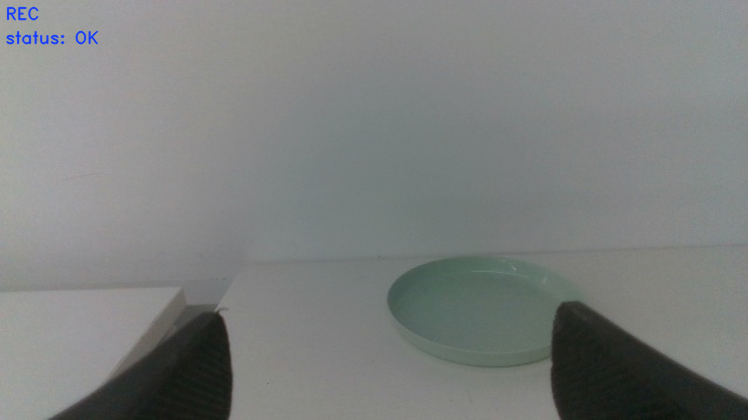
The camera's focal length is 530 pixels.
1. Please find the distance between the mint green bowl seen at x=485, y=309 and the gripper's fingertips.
41.5 centimeters
